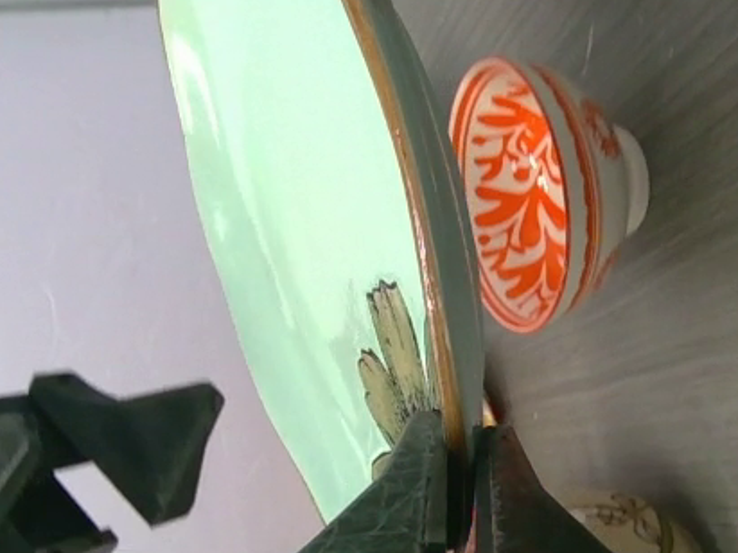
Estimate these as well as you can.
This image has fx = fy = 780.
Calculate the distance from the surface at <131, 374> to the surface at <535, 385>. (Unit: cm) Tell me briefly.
Looks like 45.1 centimeters.

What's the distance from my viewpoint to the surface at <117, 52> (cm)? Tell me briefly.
83.9 centimeters or so.

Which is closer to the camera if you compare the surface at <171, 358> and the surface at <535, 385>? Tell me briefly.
The surface at <535, 385> sits closer.

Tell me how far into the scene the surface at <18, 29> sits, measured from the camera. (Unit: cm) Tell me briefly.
It's about 82.3 centimeters away.

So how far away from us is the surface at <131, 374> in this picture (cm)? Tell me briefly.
Roughly 77.0 centimeters.

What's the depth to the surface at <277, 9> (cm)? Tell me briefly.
19.0 centimeters.

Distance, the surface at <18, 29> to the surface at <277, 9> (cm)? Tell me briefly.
They're about 72.7 centimeters apart.

